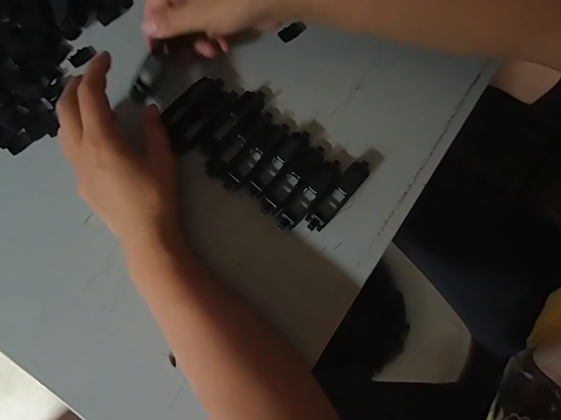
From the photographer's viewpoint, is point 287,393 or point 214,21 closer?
point 287,393

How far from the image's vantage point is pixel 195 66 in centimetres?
31.3

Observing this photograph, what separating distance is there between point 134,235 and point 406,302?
0.59 m

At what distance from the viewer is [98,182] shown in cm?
24.0

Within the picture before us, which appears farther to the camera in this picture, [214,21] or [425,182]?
[425,182]

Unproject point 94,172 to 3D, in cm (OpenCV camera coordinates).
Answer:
(-12.9, -2.6, 23.8)

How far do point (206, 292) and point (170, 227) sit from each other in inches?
2.04

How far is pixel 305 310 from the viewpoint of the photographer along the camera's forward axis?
28.8cm

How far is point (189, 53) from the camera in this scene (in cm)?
30.8

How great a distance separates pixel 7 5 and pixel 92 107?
181 mm

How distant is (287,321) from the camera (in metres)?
0.28

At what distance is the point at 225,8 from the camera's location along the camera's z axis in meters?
0.26

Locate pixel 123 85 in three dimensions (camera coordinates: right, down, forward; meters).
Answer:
(-0.140, -0.111, 0.306)

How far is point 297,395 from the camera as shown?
235mm

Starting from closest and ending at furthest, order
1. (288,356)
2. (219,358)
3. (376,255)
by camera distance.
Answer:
(219,358) → (288,356) → (376,255)

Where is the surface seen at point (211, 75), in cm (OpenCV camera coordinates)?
(-6.2, -12.1, 31.7)

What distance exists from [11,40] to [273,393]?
36.6cm

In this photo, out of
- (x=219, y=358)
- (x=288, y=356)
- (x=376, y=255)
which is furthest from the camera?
(x=376, y=255)

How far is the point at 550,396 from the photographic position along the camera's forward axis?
26.4 cm

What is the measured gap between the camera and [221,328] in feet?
0.77

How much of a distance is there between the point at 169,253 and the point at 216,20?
0.573 ft

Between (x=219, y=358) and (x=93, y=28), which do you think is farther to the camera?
(x=93, y=28)

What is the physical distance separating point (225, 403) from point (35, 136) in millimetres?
267
